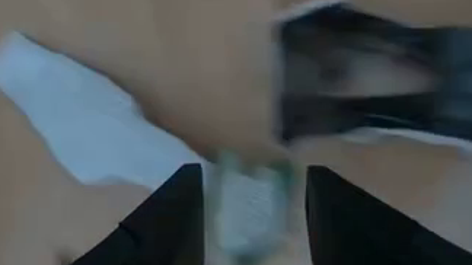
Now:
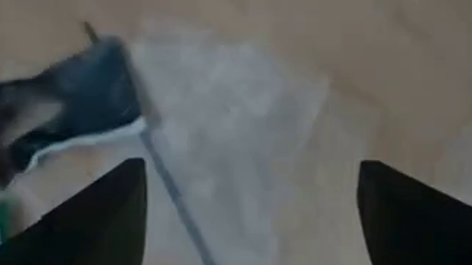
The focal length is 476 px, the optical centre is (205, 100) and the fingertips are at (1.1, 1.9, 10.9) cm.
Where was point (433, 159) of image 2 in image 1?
out of view
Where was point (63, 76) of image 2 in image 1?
[456, 46]
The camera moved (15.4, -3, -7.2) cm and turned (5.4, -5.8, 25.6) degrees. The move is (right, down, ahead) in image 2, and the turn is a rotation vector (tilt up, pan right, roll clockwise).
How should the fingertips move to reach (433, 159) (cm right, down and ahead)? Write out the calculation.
Same point in image 1: out of view, so can't triangulate
Depth ≈ 18.9 cm
Right of the camera = (x − centre x) × depth / focal length = (433 − 205) × 18.9 / 476 = 9.1 cm
Down from the camera = (y − centre y) × depth / focal length = (159 − 100) × 18.9 / 476 = 2.3 cm
Offset = (right, down, depth) − fingertips = (9.1, 2.3, 18.9) − (1.1, 1.9, 10.9) = (8.0, 0.4, 8.0) cm
Would the fingertips close on that exact spot? no
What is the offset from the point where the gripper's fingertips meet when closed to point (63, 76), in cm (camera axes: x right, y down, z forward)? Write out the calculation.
Same point in image 1: (456, 46)
Lens distortion: small
Without the rotation = (456, 46) rotated by (-5.4, 5.8, -25.6) degrees = (473, -30)
Parallax in x = 473 − 63 = 410 px
Pixels from centre = 473 − 205 = 268 px
Depth = (focal length × move right − pixels from centre × move ahead) / parallax = (476 × 15.4 − 268 × (-7.2)) / 410 = (7330.4 − (-1929.6)) / 410 = 9260 / 410 = 22.6 cm
Right of the camera = (x − centre x) × depth / focal length = (63 − 205) × 22.6 / 476 = -6.7 cm
Down from the camera = (y − centre y) × depth / focal length = (76 − 100) × 22.6 / 476 = -1.1 cm
Offset = (right, down, depth) − fingertips = (-6.7, -1.1, 22.6) − (1.1, 1.9, 10.9) = (-7.8, -3.0, 11.7) cm
Would the fingertips close on that exact spot? no
